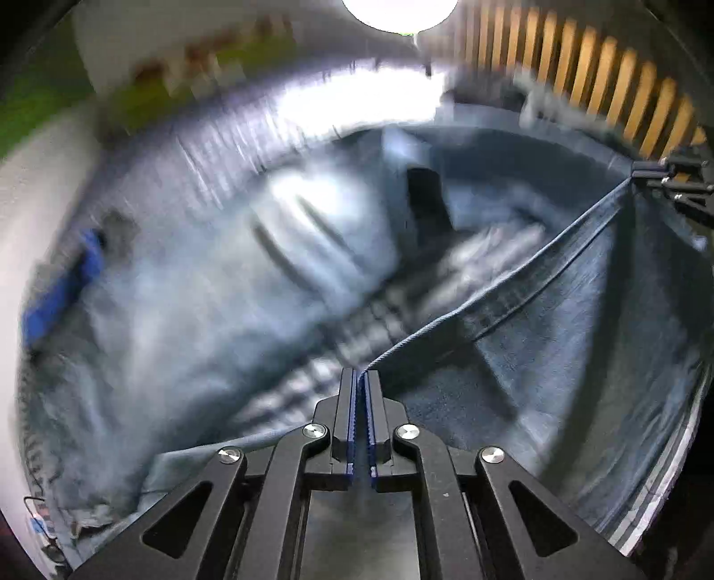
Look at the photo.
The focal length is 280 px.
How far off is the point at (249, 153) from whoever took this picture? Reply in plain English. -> 35.7 cm from the camera.
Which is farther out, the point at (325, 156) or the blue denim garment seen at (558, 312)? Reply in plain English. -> I'd go with the point at (325, 156).
